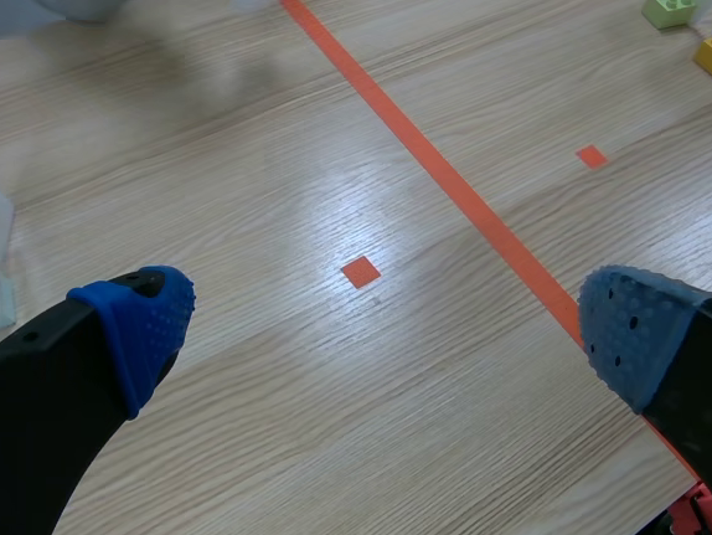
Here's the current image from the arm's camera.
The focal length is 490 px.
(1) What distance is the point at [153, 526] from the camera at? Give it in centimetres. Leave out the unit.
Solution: 25.1
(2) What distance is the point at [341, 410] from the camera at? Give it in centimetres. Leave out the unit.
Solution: 28.2
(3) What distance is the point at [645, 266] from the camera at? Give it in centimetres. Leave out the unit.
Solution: 33.2
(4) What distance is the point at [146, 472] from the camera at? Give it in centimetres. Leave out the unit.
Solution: 26.4
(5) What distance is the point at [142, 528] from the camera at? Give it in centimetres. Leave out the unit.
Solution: 25.0
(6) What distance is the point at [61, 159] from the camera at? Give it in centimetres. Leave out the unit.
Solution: 36.8
